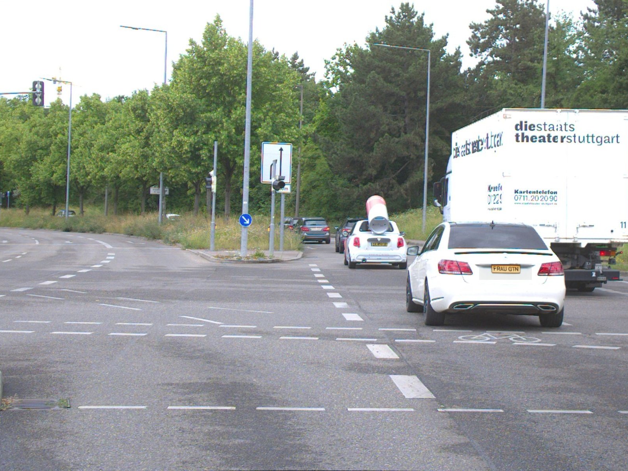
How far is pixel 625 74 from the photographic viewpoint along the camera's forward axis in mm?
77083

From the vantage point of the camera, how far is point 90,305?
21940mm

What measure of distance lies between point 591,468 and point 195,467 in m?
2.37

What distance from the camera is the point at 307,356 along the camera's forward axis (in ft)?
46.7

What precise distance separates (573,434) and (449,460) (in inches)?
55.5

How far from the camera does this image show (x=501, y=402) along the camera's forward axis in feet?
35.8

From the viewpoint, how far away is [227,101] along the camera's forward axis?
206 feet

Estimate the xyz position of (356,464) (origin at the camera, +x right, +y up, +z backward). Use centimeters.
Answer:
(26, -138, -817)

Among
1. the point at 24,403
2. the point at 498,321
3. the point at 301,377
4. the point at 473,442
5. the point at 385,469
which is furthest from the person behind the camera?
the point at 498,321

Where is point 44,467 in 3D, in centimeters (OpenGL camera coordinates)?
(-159, -136, -792)

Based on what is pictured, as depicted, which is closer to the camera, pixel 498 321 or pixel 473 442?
pixel 473 442

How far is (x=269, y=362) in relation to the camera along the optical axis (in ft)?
44.5

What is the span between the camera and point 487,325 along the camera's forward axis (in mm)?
18970

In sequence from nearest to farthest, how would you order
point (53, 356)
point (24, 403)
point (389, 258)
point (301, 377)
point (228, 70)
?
point (24, 403), point (301, 377), point (53, 356), point (389, 258), point (228, 70)

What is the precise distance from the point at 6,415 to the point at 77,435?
0.87 m

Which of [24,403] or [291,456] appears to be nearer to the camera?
[291,456]

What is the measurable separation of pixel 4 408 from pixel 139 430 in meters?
1.45

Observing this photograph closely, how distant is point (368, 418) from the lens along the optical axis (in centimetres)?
993

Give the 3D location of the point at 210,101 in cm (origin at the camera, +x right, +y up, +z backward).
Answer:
(-472, 608, -6151)

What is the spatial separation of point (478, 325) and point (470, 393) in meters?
7.56

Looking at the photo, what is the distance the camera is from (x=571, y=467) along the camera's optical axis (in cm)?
818

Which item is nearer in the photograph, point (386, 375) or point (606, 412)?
point (606, 412)

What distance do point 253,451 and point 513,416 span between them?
2545 mm
